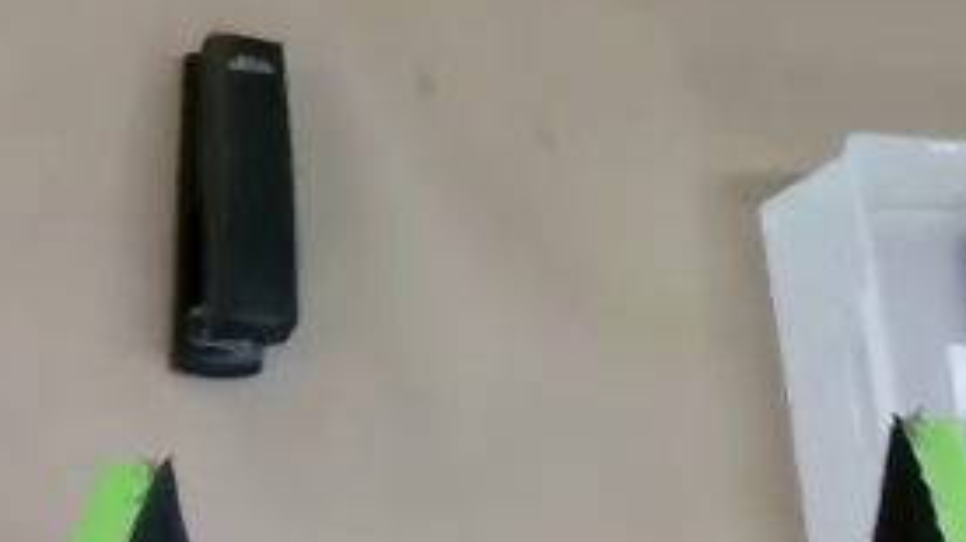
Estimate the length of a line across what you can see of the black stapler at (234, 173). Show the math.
Physical size: about 12.0 cm
Opposite edges: (234, 36), (234, 375)
Size in the image = 375 - 36 = 339 px
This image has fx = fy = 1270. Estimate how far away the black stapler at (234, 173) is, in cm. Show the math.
Depth = focal length * physical size / size in the image = 1270 * 12.0 / 339 = 45.0 cm
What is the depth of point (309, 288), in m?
0.467
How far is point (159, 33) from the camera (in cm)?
47.6
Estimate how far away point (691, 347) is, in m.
0.529
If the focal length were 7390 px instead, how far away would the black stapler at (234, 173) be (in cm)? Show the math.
Depth = focal length * physical size / size in the image = 7390 * 12.0 / 339 = 261.6 cm
